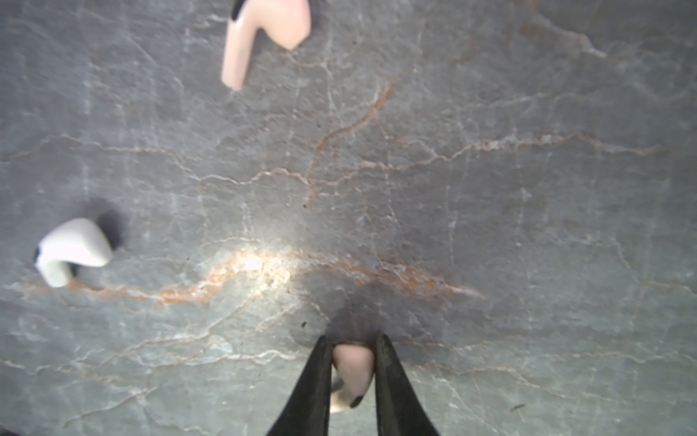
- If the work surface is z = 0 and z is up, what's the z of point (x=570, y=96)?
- Its height is 0.0 in.
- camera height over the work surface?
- The camera is at 3.2 in.
